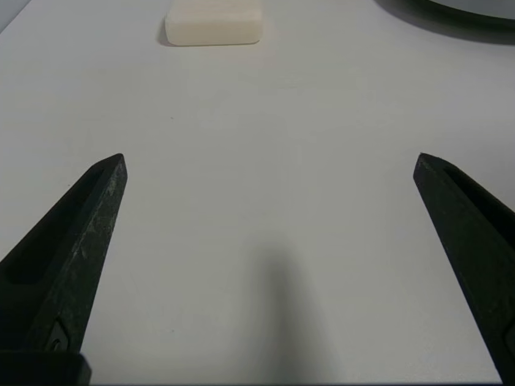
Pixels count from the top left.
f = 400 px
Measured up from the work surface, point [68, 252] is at 11 cm.
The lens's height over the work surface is 18 cm.
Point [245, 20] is 2 cm above the work surface.
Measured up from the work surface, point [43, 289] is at 11 cm.
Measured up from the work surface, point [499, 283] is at 10 cm.
